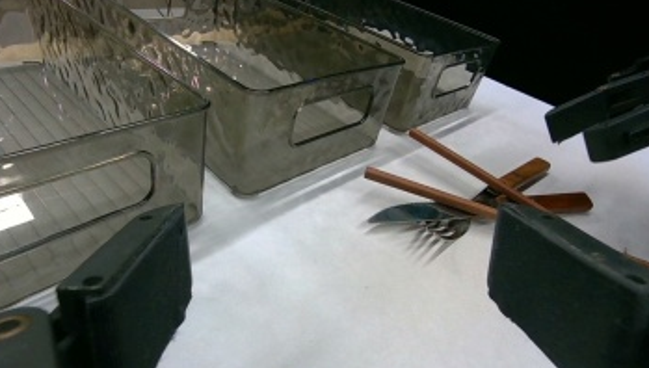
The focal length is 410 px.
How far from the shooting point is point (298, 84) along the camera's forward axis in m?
0.238

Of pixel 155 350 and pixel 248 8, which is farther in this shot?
pixel 248 8

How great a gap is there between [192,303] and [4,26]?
0.306m

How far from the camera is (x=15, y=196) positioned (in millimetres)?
148

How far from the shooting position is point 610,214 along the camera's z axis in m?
0.344

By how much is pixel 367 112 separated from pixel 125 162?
190 millimetres

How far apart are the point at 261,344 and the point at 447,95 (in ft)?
1.042

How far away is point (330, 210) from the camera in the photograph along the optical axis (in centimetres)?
27.4

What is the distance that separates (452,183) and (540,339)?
26.2 cm

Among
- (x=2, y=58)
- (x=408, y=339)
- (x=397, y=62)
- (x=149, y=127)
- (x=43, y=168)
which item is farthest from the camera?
(x=2, y=58)

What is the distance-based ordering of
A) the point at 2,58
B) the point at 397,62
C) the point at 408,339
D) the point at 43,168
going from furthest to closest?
the point at 2,58, the point at 397,62, the point at 408,339, the point at 43,168

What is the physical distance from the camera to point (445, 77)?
384 mm

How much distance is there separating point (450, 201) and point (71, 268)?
0.756ft

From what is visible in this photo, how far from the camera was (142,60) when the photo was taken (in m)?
0.231

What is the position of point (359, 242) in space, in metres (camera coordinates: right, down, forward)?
(0.022, 0.037, 0.255)

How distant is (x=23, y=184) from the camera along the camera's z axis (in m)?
0.146

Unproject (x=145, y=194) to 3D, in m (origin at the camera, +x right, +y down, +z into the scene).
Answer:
(-0.088, 0.005, 0.195)

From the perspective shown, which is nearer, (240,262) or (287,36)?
(240,262)

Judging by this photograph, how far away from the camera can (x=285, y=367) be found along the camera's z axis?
177mm

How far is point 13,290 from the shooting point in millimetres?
166

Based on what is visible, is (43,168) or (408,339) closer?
(43,168)

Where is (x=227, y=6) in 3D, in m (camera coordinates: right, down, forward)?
(-0.108, -0.197, 0.449)
